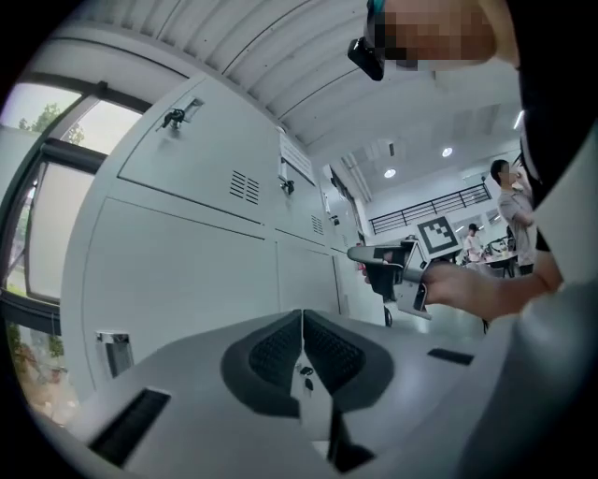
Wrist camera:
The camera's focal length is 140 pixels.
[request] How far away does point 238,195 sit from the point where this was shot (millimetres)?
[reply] 252 millimetres.
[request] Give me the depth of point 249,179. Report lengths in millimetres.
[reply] 286 millimetres.
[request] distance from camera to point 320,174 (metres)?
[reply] 0.707 metres.
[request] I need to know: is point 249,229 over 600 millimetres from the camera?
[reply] No.
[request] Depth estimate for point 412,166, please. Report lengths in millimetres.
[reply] 4069 millimetres.
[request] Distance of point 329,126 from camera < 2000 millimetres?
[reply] Yes.
